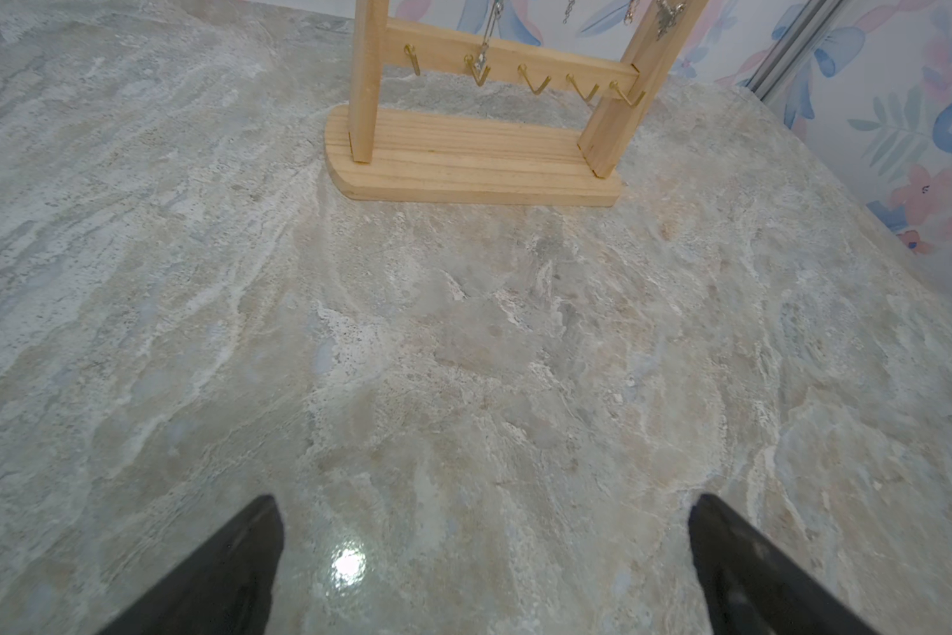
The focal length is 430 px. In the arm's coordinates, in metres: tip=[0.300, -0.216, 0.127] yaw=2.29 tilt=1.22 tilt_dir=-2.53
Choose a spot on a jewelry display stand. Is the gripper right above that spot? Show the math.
Jewelry display stand: pixel (398, 154)
Spot straight below the gripper: (408, 588)
Gap right in the image ~ -0.042 m
Gap up in the image ~ 0.245 m
Image right, in the arm's axes = (cos(yaw), sin(yaw)) = (cos(2.29), sin(2.29)) = (-0.659, 0.752)
Image up, in the arm's axes = (-sin(yaw), cos(yaw)) = (-0.752, -0.659)
Move = gap right * image right + gap up * image up = -0.042 * (-0.659, 0.752) + 0.245 * (-0.752, -0.659) = (-0.157, -0.193) m
Target = tip + move = (0.300, -0.216) + (-0.157, -0.193) = (0.143, -0.409) m
Length of the move = sqrt((-0.157)**2 + (-0.193)**2) = 0.249 m
Lined up (within 0.02 m)? 0.249 >= 0.02, so no
